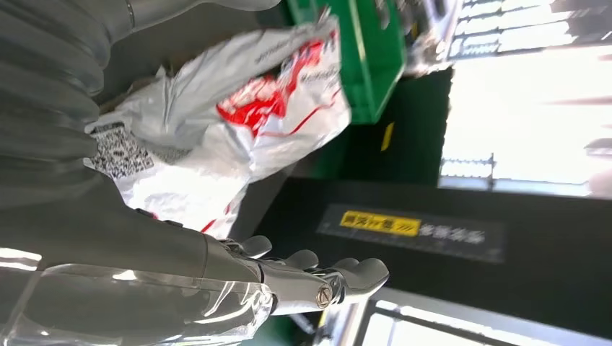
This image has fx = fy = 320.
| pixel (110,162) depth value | 218 mm. |
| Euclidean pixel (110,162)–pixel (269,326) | 419 mm. |
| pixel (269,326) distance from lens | 536 mm. |
